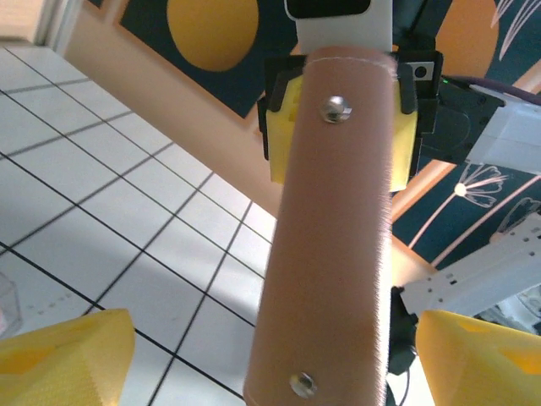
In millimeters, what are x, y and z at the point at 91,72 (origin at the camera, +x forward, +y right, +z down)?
(700, -375, -280)

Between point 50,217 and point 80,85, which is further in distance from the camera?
point 80,85

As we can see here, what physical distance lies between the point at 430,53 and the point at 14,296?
0.38 metres

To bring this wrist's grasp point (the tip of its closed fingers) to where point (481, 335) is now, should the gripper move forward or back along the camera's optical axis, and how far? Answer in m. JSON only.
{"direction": "back", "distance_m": 0.019}

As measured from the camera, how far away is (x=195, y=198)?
589 millimetres

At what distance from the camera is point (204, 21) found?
633 mm

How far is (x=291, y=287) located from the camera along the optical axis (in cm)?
8.7

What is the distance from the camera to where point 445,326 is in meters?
0.08

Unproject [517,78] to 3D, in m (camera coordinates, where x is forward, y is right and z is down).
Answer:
(0.579, 0.435, -0.222)

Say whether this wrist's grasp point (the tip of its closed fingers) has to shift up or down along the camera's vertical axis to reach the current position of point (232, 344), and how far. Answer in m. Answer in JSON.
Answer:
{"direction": "down", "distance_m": 0.141}

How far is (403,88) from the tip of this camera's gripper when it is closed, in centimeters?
11.3

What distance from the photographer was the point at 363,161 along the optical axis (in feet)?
0.29

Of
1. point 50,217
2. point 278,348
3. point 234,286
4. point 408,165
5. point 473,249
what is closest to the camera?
point 278,348

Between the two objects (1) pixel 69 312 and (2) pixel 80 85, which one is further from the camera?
(2) pixel 80 85

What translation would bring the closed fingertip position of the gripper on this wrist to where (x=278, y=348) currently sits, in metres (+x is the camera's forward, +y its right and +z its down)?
(-0.007, 0.001, 0.003)

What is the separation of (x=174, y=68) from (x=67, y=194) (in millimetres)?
369

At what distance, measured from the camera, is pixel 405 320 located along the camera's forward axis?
0.42 meters

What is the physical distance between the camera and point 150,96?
0.70m

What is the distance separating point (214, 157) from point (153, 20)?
29.0 centimetres

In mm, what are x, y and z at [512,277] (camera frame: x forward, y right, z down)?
(373, 274, 82)

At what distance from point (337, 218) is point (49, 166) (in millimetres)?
470

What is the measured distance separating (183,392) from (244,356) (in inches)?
3.79

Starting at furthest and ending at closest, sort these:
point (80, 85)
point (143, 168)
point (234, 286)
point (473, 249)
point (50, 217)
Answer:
1. point (473, 249)
2. point (80, 85)
3. point (143, 168)
4. point (234, 286)
5. point (50, 217)

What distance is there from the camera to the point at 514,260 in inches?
14.73

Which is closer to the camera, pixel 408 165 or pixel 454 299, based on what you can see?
pixel 408 165

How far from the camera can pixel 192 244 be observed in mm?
501

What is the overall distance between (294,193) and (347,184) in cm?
1.4
